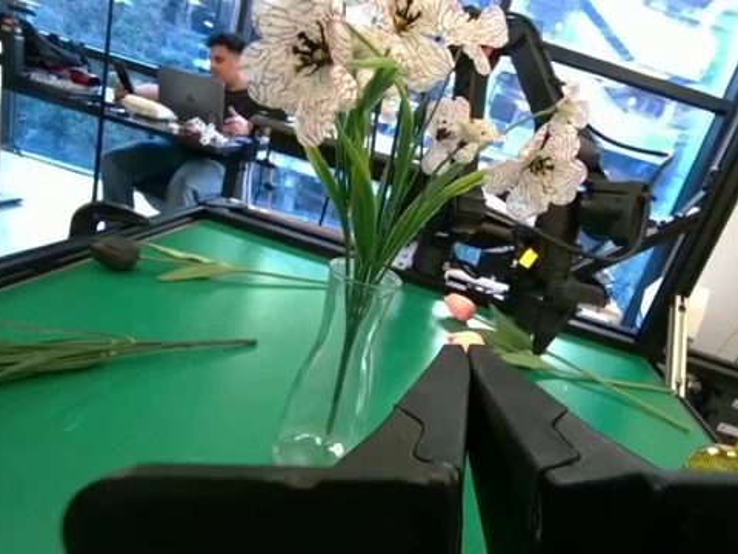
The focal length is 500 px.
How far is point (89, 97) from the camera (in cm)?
198.7
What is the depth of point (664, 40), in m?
3.229
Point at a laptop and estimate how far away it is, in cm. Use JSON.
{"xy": [189, 91], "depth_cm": 226.1}
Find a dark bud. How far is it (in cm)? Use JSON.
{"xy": [119, 248], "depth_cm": 54.4}
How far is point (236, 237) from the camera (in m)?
0.757
